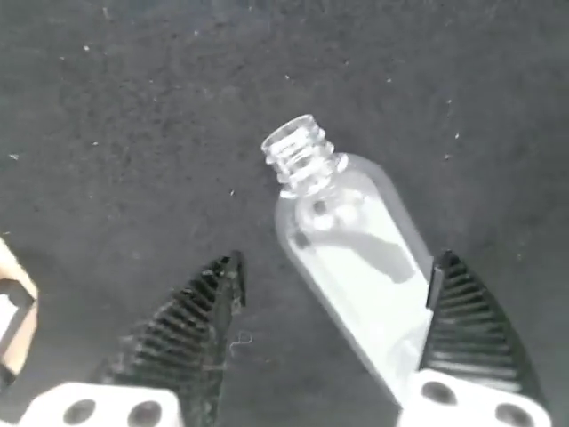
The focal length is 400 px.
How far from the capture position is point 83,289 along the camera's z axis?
0.607 feet

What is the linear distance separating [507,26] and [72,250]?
182 mm

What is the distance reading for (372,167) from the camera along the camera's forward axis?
146 millimetres

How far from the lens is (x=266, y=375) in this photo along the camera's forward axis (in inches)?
7.87

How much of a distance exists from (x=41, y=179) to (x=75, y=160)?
0.018m

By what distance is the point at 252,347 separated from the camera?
0.630 ft

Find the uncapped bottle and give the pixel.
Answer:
(356, 241)

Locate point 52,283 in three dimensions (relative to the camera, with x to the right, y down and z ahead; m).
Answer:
(-0.104, 0.034, 0.185)

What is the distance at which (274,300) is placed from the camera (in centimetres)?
17.7

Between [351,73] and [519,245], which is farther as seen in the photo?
[519,245]

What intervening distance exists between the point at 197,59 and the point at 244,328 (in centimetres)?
11.8

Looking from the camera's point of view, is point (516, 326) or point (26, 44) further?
point (516, 326)

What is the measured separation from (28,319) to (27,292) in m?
0.018

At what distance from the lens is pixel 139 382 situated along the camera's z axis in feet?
0.271

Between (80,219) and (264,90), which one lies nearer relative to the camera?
(264,90)

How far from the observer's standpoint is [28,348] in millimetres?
209

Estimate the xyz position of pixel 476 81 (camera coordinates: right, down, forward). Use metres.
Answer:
(0.063, -0.040, 0.129)

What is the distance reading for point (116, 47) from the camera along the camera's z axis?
134mm
